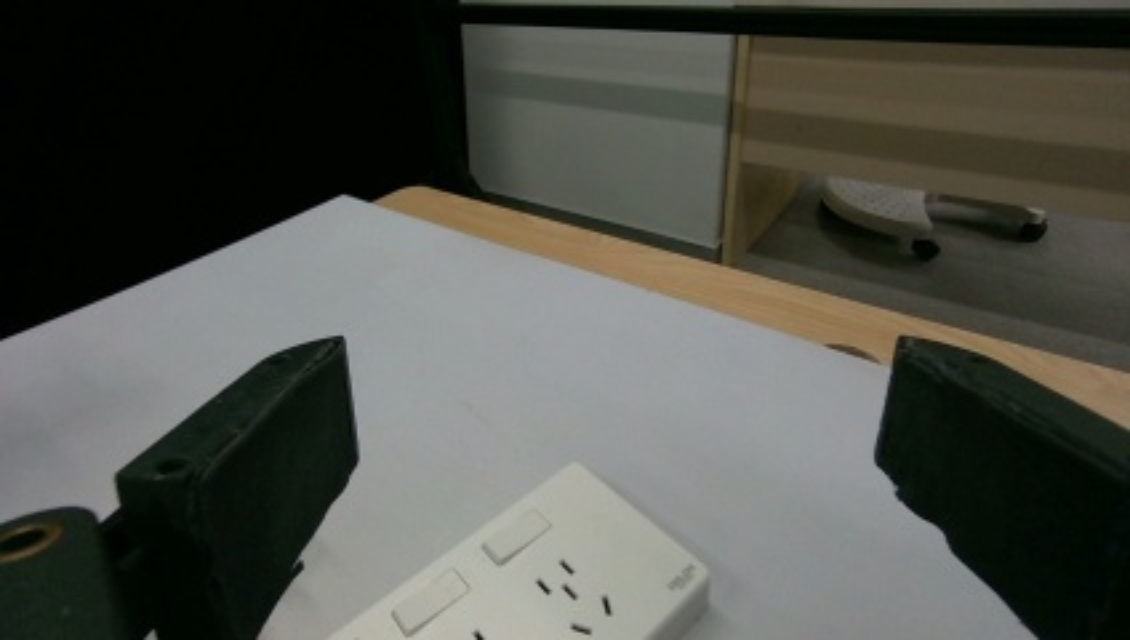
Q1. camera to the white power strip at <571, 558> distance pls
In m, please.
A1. From the viewpoint of this photo, the white power strip at <571, 558> is 0.244 meters away.

